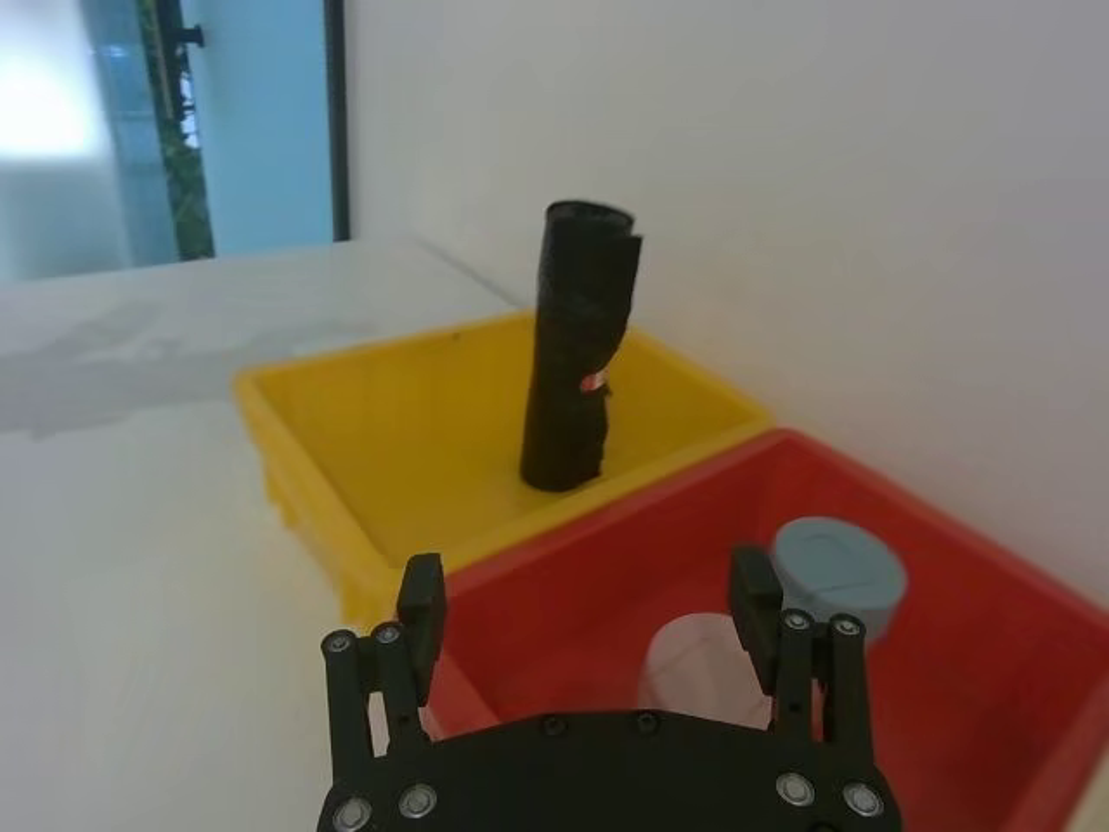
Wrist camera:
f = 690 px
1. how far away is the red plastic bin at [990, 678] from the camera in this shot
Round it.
31 centimeters.
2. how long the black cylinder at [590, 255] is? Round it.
16 centimeters.
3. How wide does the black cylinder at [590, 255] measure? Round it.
4 centimeters.
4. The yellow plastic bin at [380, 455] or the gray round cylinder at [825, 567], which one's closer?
The gray round cylinder.
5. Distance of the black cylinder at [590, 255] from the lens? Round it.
32 centimeters.
